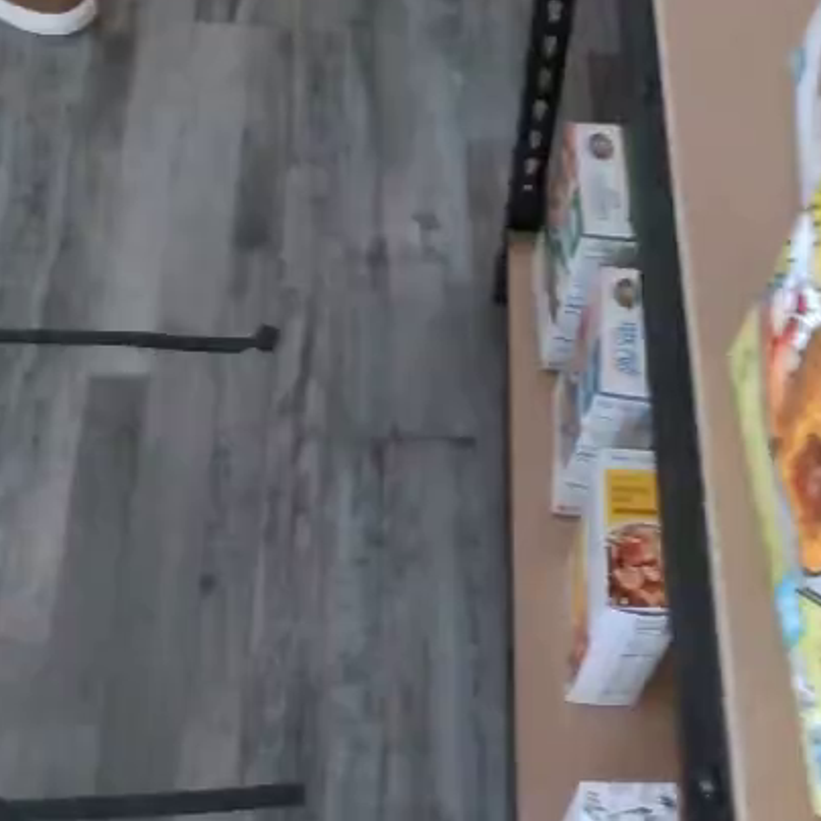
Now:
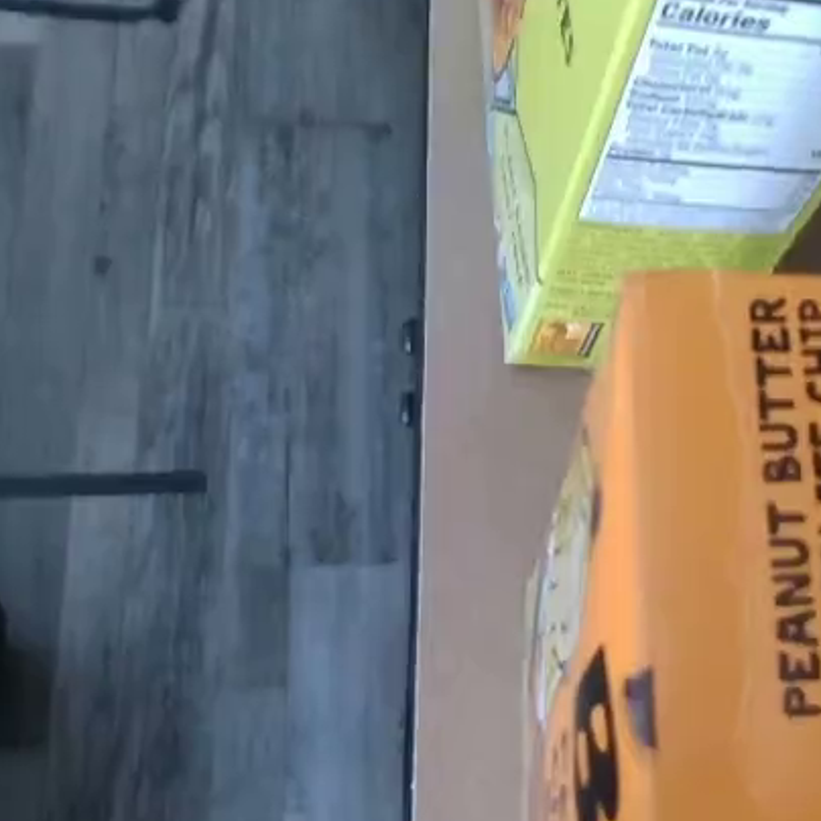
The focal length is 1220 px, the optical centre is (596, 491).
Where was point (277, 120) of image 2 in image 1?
[370, 438]
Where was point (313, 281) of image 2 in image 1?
[406, 589]
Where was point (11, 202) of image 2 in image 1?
[120, 524]
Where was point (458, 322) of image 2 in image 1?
[767, 776]
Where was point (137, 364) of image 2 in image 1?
[239, 678]
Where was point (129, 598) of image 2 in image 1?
out of view
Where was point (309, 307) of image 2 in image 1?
[403, 615]
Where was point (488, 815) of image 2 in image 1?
out of view
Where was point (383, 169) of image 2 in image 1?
[468, 481]
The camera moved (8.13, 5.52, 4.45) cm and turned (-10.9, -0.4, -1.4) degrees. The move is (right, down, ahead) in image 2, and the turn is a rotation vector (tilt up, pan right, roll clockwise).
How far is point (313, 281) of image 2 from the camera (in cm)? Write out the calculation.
Match in image 1: (406, 589)
Lens distortion: small
Without the rotation = (406, 589) rotated by (10.9, 0.4, 1.4) degrees = (415, 352)
Shift in x = 415 - 313 = 102 px
Pixels from centre = 415 - 596 = -181 px
Depth = (focal length * move right - pixels from centre * move ahead) / shift = (1220 * 8.13 - (-181) * 4.45) / 102 = (9918.6 - (-805.45)) / 102 = 10724.05 / 102 = 105.1 cm
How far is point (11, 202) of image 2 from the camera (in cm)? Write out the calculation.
Match in image 1: (120, 524)
Lens distortion: small
Without the rotation = (120, 524) rotated by (10.9, 0.4, 1.4) degrees = (125, 279)
Shift in x = 125 - 11 = 114 px
Pixels from centre = 125 - 596 = -471 px
Depth = (focal length * move right - pixels from centre * move ahead) / shift = (1220 * 8.13 - (-471) * 4.45) / 114 = (9918.6 - (-2095.95)) / 114 = 12014.55 / 114 = 105.4 cm
